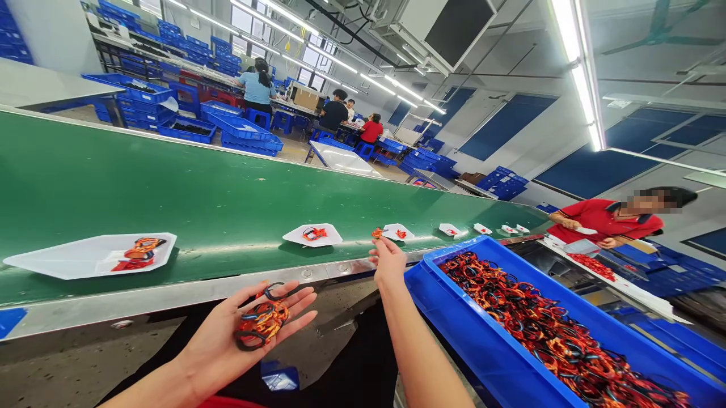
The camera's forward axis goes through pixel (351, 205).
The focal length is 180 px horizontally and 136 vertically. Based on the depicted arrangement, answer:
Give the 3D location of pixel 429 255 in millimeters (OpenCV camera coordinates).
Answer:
(160, 137, 363)

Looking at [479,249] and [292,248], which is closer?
[292,248]

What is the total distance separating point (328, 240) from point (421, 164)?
15.258 ft

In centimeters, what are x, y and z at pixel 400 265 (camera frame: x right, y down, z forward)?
(9.4, 15.3, 34.0)

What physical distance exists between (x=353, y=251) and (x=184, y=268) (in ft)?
1.045

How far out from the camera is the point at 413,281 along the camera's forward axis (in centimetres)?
38.6

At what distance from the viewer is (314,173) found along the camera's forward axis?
2.516ft

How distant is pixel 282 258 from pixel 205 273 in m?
0.122

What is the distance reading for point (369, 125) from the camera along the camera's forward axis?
12.454 ft

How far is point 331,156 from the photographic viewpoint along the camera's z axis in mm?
3961

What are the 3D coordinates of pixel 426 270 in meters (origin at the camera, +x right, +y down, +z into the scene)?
(0.148, 0.170, 0.347)

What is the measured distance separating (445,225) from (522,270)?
298 mm

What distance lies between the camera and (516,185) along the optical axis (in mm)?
7344

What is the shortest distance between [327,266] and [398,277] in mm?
148

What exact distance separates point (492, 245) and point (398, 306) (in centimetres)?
51.9

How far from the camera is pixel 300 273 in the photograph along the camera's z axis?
1.100ft

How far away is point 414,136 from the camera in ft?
18.320

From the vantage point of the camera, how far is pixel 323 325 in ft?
2.838

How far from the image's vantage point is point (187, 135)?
2.037 metres
